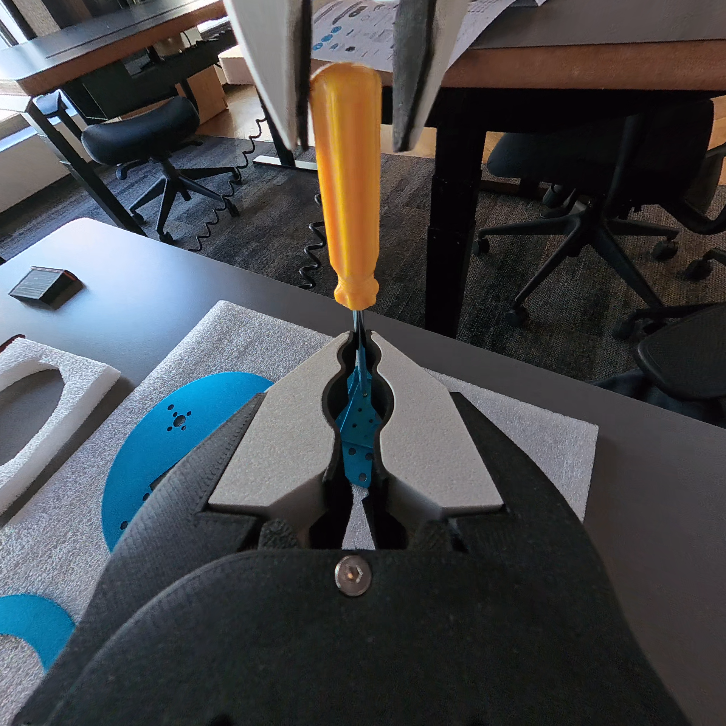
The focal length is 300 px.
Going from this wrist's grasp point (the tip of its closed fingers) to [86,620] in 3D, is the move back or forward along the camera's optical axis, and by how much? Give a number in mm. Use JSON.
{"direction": "back", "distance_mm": 104}

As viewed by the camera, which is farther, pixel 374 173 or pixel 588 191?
pixel 588 191

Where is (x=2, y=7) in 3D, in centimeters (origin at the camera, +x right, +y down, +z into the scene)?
(-208.3, -205.4, 176.0)

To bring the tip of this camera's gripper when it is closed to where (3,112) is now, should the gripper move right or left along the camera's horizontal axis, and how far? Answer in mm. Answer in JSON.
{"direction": "left", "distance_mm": 2569}

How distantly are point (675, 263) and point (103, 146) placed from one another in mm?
2329

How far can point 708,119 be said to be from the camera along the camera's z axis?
0.703 metres

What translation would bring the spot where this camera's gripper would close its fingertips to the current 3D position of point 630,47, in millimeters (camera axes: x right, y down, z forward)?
(234, -262, 114)

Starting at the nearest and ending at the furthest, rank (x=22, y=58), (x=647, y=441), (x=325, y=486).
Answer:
1. (x=325, y=486)
2. (x=647, y=441)
3. (x=22, y=58)

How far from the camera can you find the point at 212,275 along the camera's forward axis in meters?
0.290

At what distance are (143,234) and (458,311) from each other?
4.584 ft

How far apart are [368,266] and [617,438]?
158 millimetres

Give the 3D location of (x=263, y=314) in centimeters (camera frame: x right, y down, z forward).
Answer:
(-8.0, -3.9, 24.6)

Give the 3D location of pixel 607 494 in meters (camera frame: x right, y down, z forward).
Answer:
(0.116, 0.063, 0.145)

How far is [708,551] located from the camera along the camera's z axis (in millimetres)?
128

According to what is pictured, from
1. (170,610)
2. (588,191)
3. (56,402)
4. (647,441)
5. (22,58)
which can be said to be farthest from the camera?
(22,58)

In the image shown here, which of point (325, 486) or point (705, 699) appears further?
point (705, 699)

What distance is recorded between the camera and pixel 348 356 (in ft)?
0.394

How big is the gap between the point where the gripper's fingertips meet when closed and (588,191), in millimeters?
897

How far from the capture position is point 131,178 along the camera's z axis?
2250 millimetres

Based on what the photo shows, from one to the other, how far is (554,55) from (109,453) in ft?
1.656

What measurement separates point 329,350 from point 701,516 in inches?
7.03

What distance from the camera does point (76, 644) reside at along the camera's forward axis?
0.046m

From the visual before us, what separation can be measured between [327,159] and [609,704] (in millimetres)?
110

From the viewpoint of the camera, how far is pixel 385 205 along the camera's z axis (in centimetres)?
156.4

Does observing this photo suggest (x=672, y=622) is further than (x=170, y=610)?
Yes

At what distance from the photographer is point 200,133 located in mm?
2537

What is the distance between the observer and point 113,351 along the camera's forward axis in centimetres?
25.4
